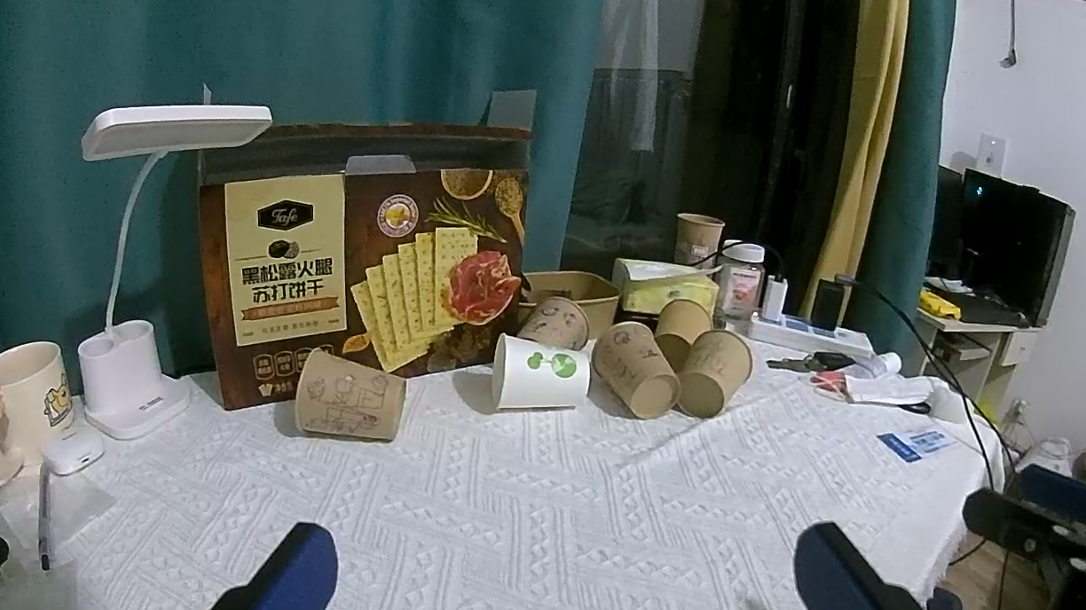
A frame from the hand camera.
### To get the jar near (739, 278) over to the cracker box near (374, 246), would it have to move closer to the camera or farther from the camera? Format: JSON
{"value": "closer"}

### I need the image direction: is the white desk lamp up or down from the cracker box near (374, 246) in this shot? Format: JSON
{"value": "down"}

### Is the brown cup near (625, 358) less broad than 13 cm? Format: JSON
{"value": true}

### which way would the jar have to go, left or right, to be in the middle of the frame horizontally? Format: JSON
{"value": "left"}

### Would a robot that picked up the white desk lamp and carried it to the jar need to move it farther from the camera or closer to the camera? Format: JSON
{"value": "farther"}

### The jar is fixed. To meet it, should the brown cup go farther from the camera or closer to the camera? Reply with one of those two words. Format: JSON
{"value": "farther"}

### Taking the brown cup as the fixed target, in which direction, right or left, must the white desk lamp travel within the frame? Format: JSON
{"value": "right"}

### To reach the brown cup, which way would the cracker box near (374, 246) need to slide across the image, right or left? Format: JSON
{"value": "right"}

